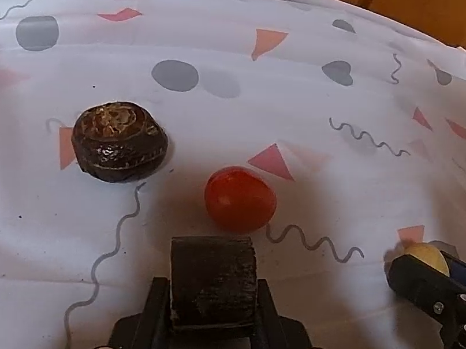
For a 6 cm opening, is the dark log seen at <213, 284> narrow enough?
yes

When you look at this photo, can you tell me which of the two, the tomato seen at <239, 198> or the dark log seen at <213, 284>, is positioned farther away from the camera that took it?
the tomato

